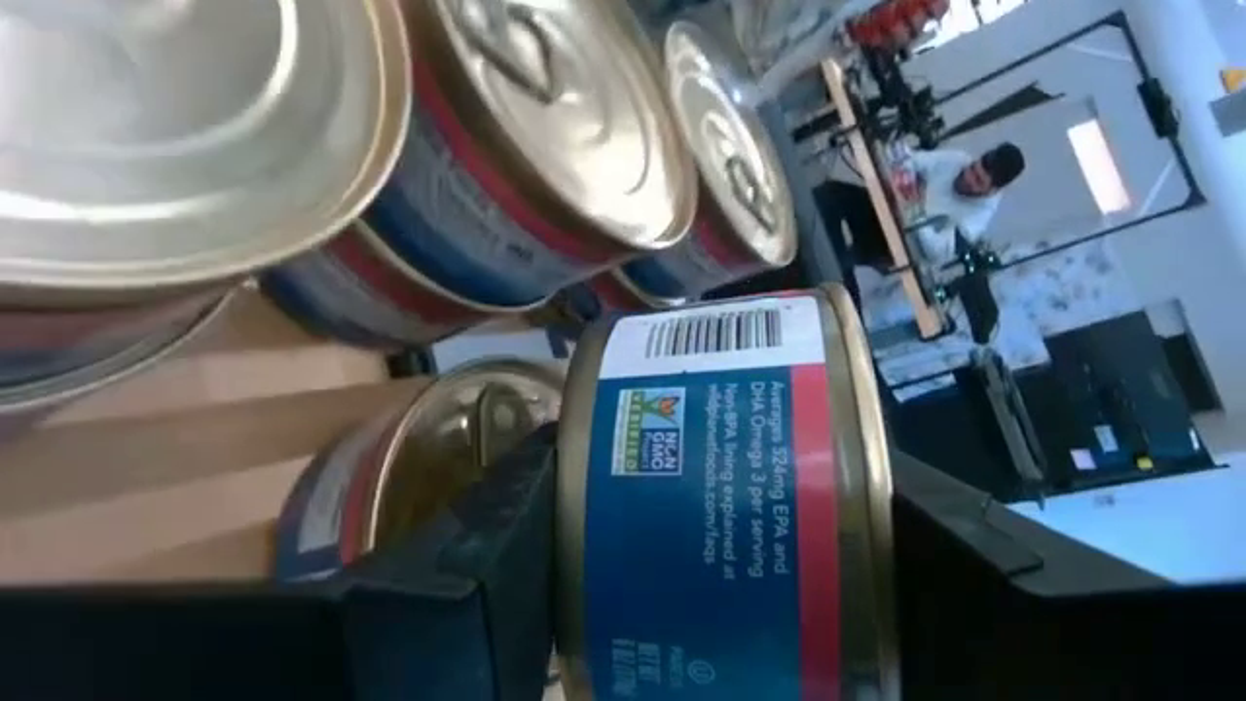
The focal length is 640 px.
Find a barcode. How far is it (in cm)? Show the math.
Location: (746, 330)
Edges: (649, 339), (781, 327)
Apparent size = sqrt((781 - 649)**2 + (339 - 327)**2) = 133 px
True size ~ 2.0 cm
Distance = focal length * true size / apparent size = 640 * 2.0 / 133 = 9.6 cm
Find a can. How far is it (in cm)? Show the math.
Location: (725, 596)
Edges: (560, 495), (891, 492)
Apparent size = sqrt((891 - 560)**2 + (495 - 492)**2) = 331 px
True size ~ 4.2 cm
Distance = focal length * true size / apparent size = 640 * 4.2 / 331 = 8.1 cm
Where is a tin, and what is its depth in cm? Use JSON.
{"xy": [542, 185], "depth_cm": 11.3}
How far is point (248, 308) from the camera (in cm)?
14.8
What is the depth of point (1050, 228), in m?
3.180
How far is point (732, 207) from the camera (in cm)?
19.2
